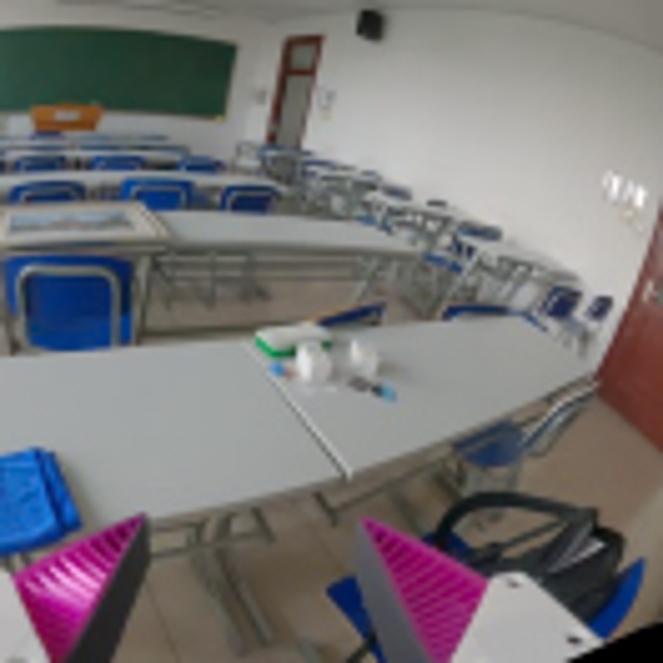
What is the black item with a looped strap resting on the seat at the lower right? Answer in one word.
Backpack

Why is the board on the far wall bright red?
It isn't red; it's green.

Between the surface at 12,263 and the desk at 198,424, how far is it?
About 0.8 metres.

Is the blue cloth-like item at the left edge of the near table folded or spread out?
It is folded.

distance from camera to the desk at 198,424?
The camera is 0.6 metres from the desk at 198,424.

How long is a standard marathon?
About 42.2 kilometres (26.2 miles)

